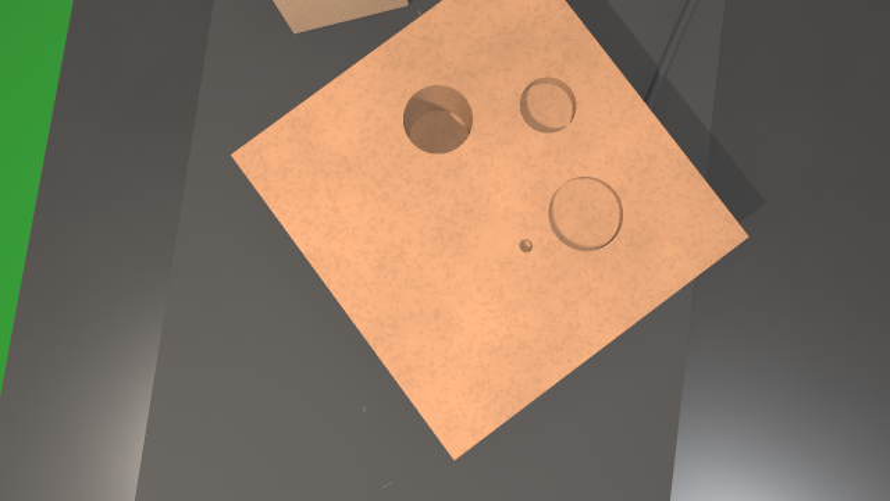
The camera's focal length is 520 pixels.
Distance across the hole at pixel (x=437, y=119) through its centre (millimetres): 35
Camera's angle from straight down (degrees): 3
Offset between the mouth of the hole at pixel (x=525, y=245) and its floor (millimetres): 5
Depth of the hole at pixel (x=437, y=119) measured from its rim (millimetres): 40
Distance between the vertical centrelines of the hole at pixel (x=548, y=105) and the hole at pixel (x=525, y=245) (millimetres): 72
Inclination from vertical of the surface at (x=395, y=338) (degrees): 90
